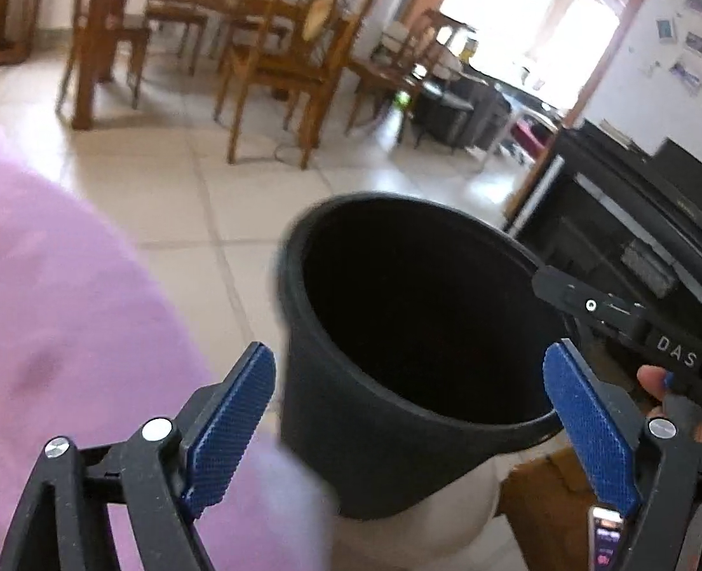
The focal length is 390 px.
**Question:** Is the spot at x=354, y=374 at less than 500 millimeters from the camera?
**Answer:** Yes.

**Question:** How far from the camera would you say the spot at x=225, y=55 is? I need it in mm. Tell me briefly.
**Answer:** The spot at x=225, y=55 lies at roughly 2460 millimeters from the camera.

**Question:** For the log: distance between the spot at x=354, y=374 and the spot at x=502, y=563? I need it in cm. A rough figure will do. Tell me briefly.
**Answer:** distance from the spot at x=354, y=374 to the spot at x=502, y=563 is roughly 95 centimeters

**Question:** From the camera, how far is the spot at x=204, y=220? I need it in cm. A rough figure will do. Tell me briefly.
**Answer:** Looking through the camera, the spot at x=204, y=220 is about 135 centimeters away.

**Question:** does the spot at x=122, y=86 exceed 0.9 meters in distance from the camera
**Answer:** Yes.

